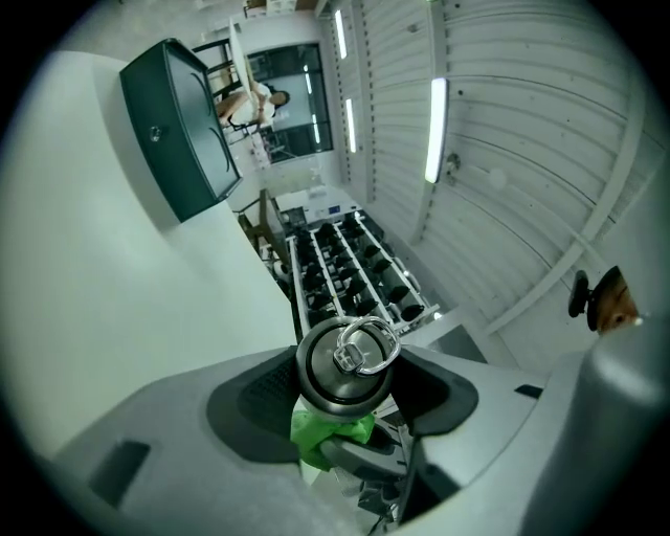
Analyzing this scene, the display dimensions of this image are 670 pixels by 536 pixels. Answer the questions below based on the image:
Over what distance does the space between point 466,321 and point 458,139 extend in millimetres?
2428

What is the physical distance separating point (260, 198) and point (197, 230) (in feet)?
4.653

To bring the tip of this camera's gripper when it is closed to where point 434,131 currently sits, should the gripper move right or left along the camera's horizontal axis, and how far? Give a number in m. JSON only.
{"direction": "right", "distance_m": 1.018}

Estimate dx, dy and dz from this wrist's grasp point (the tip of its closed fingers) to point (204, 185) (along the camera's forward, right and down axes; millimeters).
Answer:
(43, -184, -159)

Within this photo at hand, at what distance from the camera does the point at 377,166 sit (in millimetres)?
3319

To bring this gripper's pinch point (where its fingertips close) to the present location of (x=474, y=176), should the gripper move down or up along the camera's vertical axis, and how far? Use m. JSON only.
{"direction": "up", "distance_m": 1.135}

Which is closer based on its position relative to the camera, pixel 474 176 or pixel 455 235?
pixel 474 176

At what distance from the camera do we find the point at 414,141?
2013 mm

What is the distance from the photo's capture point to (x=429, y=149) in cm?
146.1

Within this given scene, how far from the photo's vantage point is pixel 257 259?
454mm

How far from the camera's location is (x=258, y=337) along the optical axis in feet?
1.024

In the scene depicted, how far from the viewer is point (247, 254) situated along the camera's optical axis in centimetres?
39.4

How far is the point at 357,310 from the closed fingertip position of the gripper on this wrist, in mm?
1570

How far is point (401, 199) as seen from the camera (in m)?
2.976

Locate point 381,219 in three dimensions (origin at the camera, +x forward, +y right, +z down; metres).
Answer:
(3.561, 0.934, -1.137)

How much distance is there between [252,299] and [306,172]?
5.071 metres

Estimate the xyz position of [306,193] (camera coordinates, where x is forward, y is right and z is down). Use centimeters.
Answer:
(462.9, -111.0, -234.4)

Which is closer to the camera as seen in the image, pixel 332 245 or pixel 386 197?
pixel 332 245

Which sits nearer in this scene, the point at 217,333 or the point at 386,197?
the point at 217,333

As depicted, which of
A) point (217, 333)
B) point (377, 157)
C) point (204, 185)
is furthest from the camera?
point (377, 157)

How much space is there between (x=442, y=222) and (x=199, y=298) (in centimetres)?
278.8

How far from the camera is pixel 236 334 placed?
0.240 meters

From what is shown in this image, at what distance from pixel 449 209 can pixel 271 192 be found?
4.597 meters

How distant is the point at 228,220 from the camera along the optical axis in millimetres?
326

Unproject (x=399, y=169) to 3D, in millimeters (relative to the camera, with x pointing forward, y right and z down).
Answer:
(2661, 1108, -1902)

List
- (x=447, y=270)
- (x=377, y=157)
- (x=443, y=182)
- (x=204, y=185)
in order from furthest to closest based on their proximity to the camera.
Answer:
1. (x=377, y=157)
2. (x=447, y=270)
3. (x=443, y=182)
4. (x=204, y=185)

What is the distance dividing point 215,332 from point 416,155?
305.8 centimetres
